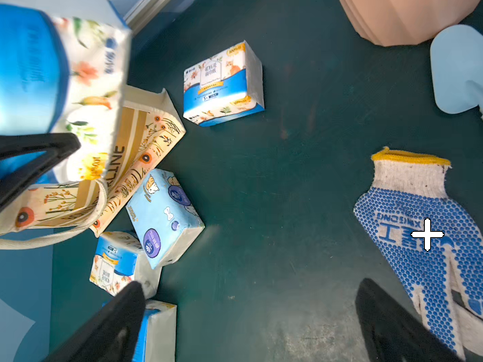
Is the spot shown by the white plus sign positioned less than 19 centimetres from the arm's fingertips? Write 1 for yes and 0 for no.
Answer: 0
